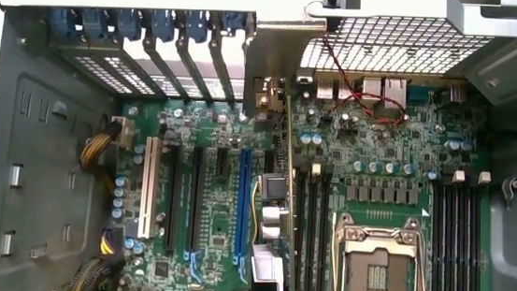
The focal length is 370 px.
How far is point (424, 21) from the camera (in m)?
0.183
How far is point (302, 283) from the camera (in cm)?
30.6
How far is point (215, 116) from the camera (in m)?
0.329
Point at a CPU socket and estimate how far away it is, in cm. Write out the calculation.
Location: (382, 283)
Edge pixels: (341, 274), (422, 272)
Apparent size = √((422 − 341)² + (274 − 272)²) = 81 px
True size ≈ 6.6 cm
Depth = focal length × true size ÷ apparent size = 370 × 6.6 ÷ 81 = 30.1 cm
